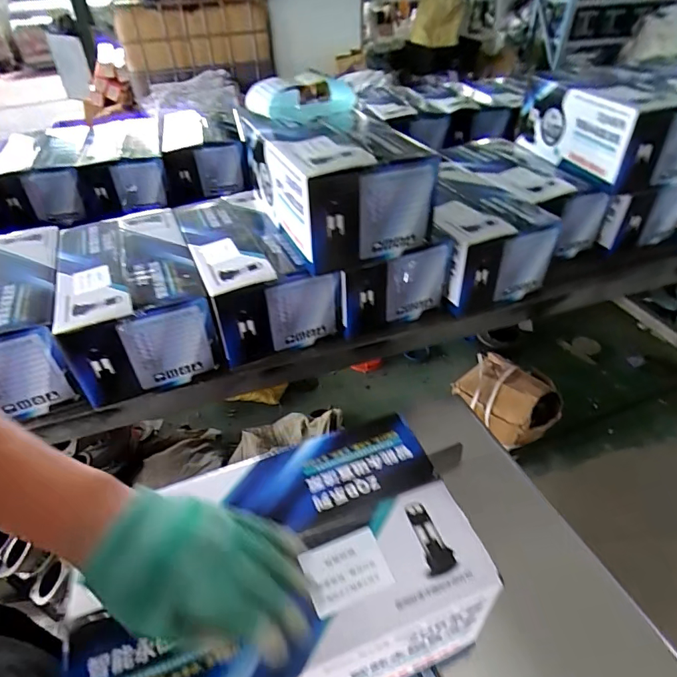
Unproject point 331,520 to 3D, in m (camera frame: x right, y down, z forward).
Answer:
(-0.007, 0.193, 0.486)

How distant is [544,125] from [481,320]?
61.2cm

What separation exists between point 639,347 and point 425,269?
1668 mm

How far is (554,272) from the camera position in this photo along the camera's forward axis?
1120 mm

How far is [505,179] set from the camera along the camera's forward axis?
121.6cm

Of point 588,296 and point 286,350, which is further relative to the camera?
point 588,296

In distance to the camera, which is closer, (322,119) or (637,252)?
(322,119)

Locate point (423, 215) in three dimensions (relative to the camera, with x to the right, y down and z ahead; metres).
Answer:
(0.146, -0.210, 0.787)

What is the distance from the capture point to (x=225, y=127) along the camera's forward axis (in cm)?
138.5

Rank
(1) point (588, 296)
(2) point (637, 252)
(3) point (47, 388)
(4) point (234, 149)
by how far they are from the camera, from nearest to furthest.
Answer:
1. (3) point (47, 388)
2. (1) point (588, 296)
3. (2) point (637, 252)
4. (4) point (234, 149)

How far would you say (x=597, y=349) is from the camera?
2052 millimetres

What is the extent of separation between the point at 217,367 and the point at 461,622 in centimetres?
56.2

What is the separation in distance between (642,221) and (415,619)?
111.0 centimetres

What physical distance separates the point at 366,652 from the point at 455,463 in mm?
397

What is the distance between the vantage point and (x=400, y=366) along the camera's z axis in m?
1.929

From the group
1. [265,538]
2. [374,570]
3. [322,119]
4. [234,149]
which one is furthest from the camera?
[234,149]

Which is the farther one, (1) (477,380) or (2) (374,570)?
(1) (477,380)

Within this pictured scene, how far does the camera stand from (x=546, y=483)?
1496 mm

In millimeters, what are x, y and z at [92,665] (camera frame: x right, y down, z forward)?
(-212, 281, 394)

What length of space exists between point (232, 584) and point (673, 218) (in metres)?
1.335

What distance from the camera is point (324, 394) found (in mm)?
1970

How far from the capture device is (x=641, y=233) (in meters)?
1.153

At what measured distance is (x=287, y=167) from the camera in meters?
0.723
